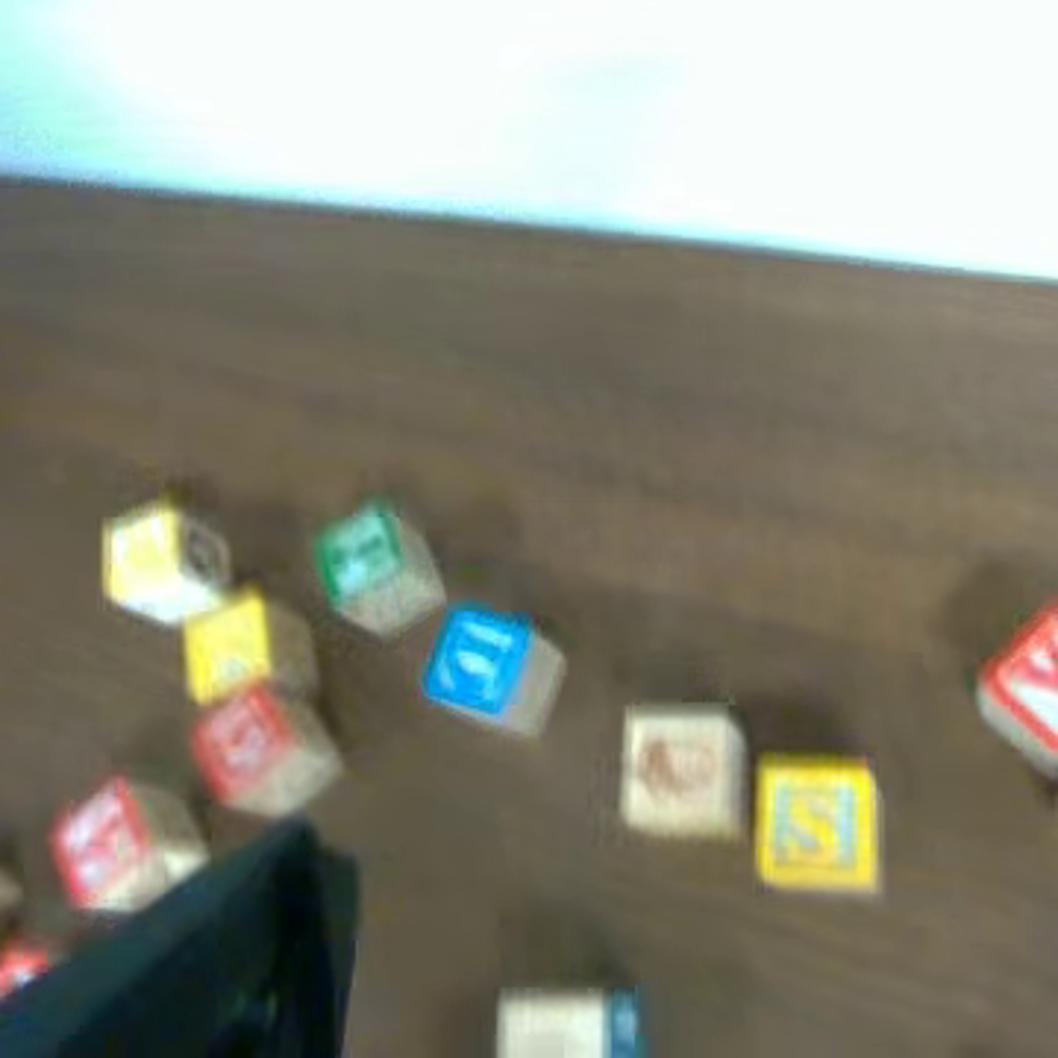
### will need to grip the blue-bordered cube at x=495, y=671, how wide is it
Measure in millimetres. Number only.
42

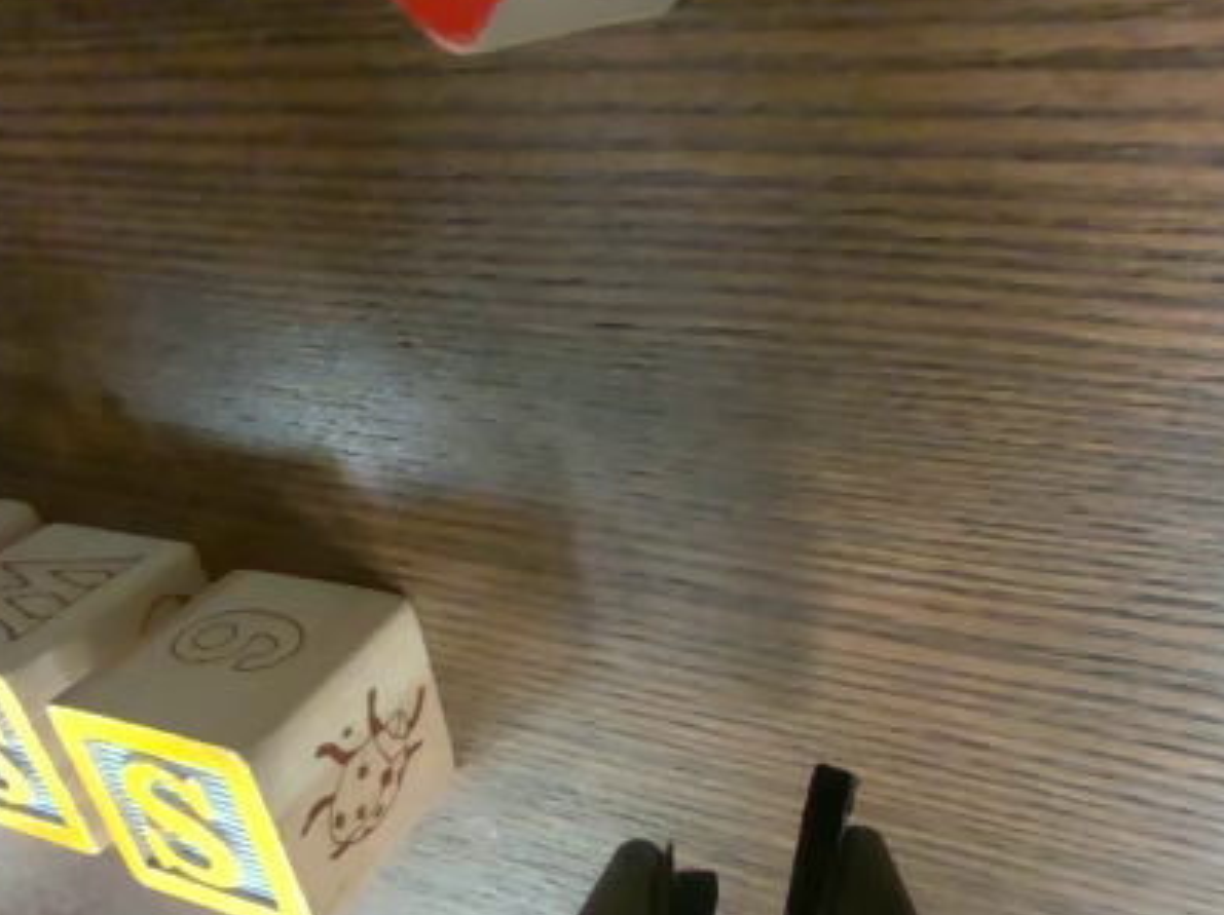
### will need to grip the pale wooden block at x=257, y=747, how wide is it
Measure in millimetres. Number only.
44

